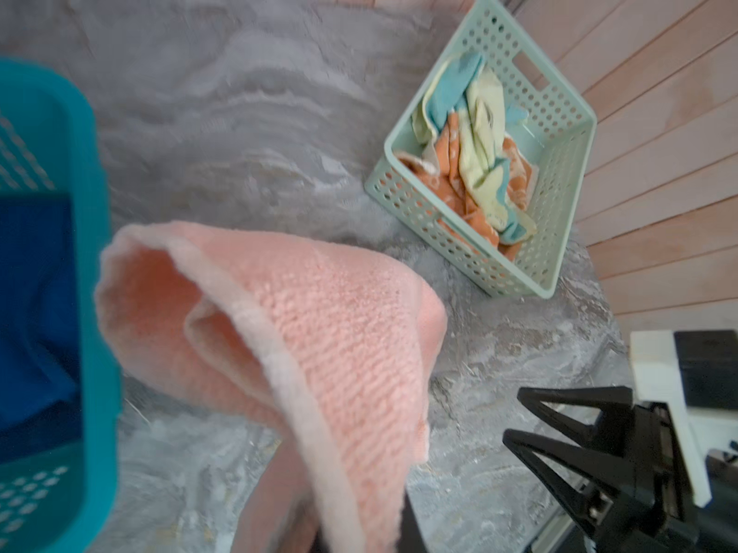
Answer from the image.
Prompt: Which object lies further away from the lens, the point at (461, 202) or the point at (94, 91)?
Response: the point at (461, 202)

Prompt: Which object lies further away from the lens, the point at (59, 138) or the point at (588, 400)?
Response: the point at (588, 400)

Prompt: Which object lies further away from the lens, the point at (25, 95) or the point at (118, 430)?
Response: the point at (118, 430)

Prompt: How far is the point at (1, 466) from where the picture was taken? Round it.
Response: 21 cm

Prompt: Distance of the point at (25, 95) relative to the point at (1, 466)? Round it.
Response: 23 cm

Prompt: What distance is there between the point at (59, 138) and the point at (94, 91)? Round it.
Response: 12 cm

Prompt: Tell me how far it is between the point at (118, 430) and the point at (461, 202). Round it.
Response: 44 cm

